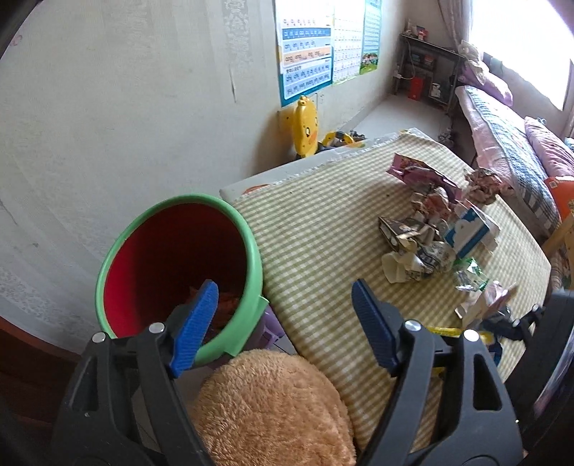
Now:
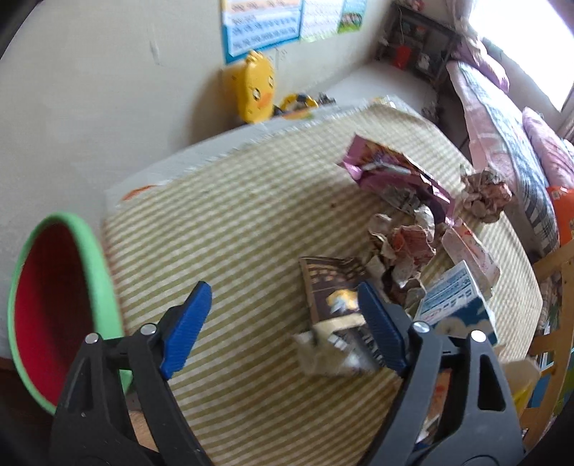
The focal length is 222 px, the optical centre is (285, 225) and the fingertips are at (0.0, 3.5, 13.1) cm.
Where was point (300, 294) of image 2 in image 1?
[381, 238]
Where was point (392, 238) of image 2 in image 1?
[424, 203]
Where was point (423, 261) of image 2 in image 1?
[444, 216]
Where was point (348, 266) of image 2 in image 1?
[404, 220]
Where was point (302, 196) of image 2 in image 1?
[370, 190]
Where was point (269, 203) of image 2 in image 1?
[352, 194]
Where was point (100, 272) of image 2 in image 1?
[249, 232]
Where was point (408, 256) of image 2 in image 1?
[435, 211]
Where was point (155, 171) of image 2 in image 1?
[264, 177]
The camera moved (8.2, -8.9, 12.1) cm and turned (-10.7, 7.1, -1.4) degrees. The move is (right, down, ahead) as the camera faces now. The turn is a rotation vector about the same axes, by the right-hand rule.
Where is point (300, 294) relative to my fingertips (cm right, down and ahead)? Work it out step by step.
Match in image 1: (381, 238)
Lens distortion: small
Without the rotation = (381, 238) rotated by (10.7, -7.1, 1.4) degrees = (350, 199)
Shift in y = 199 - 294 = -95 px
Pixels from centre = 199 - 225 = -26 px
Depth = (focal length * move down - pixels from centre * move ahead) / shift = (222 * (-8.9) - (-26) * 12.1) / (-95) = (-1975.8 - (-314.6)) / (-95) = -1661.2 / (-95) = 17.5 cm
Right of the camera: about 1.2 cm
Down from the camera: about 5.7 cm
From the fingertips = (right, down, depth) - fingertips = (1.2, 5.7, 17.5) - (0.0, 3.5, 13.1) = (1.2, 2.2, 4.4) cm
Between the fingers? no
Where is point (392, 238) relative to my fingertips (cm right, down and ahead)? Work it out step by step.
Match in image 1: (424, 203)
Lens distortion: too large to triangulate
Estimated depth: about 15.5 cm
Right of the camera: about 8.1 cm
Down from the camera: about 1.0 cm
From the fingertips = (right, down, depth) - fingertips = (8.1, 1.0, 15.5) - (0.0, 3.5, 13.1) = (8.1, -2.5, 2.4) cm
Between the fingers? no
